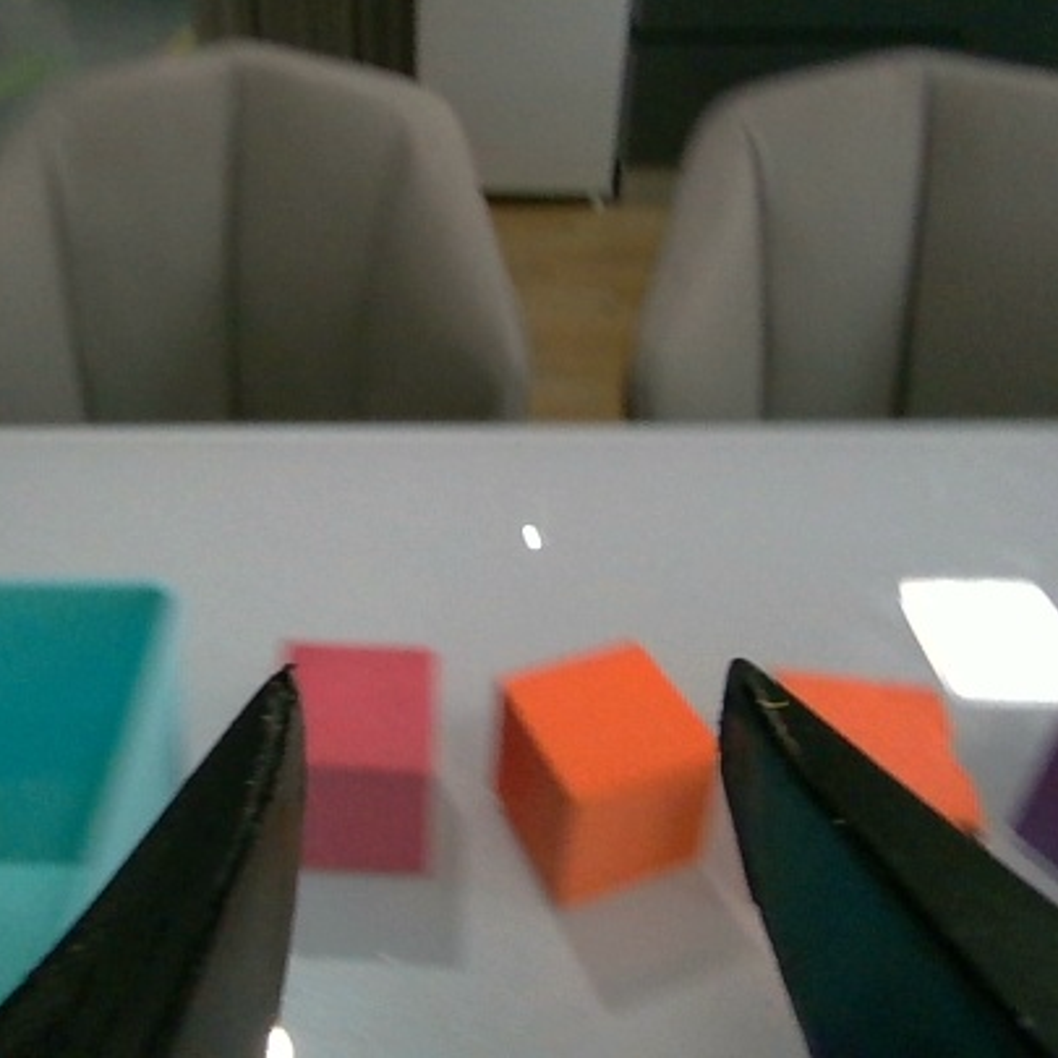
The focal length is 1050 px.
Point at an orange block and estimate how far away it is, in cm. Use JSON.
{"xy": [607, 756], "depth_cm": 35.2}
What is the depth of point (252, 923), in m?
0.077
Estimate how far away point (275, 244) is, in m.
0.777
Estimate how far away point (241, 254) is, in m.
0.790
